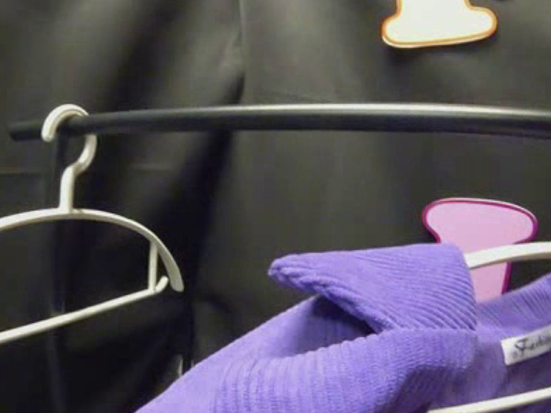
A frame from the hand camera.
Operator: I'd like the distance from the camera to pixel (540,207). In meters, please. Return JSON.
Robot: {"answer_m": 0.520}
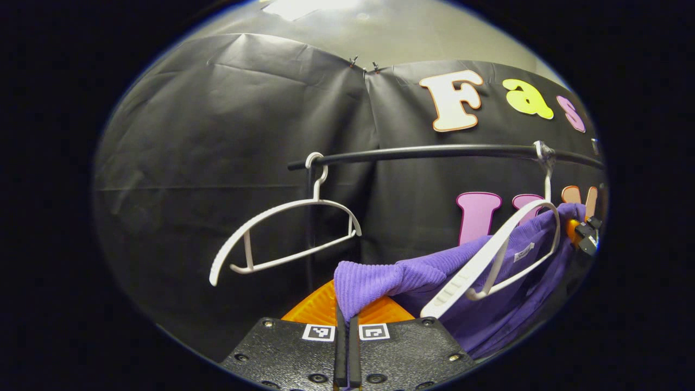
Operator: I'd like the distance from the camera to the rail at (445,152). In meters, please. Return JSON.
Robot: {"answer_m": 0.183}
